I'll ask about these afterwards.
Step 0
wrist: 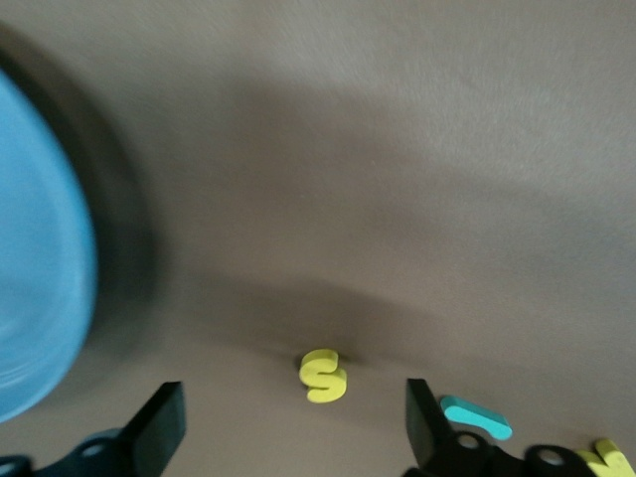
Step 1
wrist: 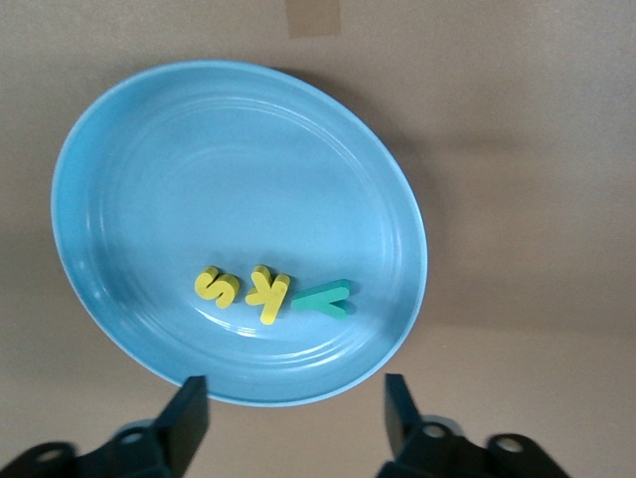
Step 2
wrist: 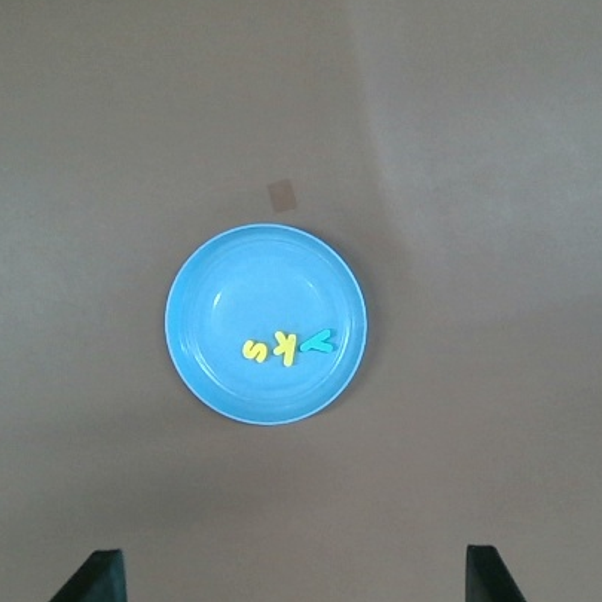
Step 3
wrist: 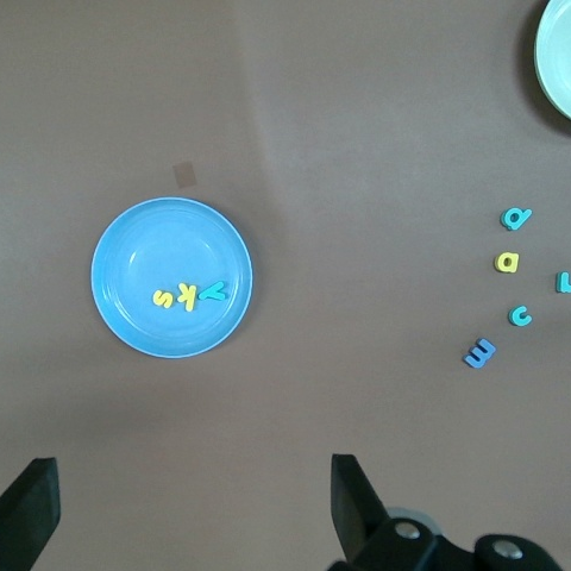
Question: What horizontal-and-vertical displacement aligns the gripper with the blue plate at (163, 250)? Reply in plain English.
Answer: Shift 70 mm left and 76 mm up.

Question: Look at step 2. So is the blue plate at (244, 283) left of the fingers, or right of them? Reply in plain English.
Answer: Pretty sure it's left.

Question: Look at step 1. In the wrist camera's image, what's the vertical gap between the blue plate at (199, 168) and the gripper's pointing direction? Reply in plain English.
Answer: Move 98 mm up.

